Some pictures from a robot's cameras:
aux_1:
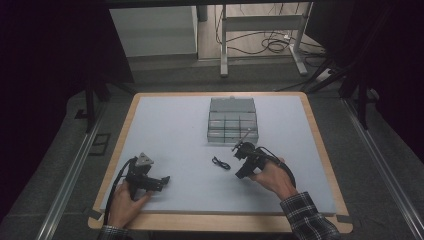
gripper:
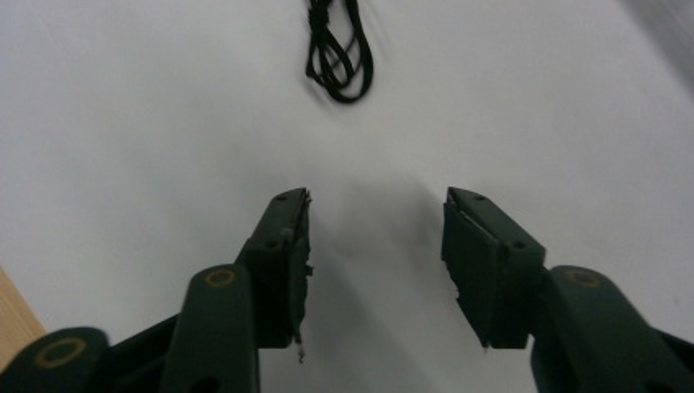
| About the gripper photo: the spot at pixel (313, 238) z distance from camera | 12.8 cm |
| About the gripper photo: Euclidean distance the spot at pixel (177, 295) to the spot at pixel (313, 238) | 5.6 cm |
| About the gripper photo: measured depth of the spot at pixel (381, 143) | 12.5 cm |
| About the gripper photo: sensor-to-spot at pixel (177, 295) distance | 13.2 cm |
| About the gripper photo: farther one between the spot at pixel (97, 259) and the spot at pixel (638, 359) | the spot at pixel (97, 259) |
